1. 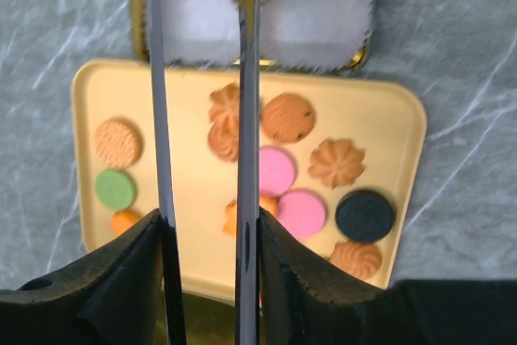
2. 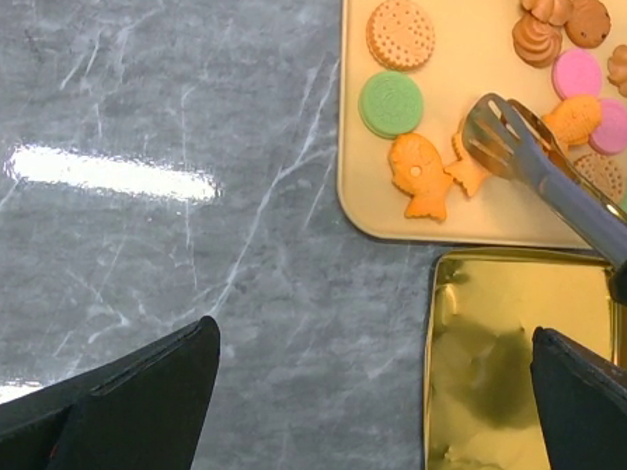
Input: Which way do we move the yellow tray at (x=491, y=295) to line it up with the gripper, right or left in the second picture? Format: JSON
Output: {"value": "left"}
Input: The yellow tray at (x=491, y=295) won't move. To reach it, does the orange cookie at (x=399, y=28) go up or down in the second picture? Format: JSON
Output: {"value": "down"}
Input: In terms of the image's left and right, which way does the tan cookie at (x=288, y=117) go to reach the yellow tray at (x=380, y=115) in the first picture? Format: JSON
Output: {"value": "right"}
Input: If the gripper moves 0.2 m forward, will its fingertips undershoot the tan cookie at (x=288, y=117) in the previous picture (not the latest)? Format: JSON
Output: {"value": false}
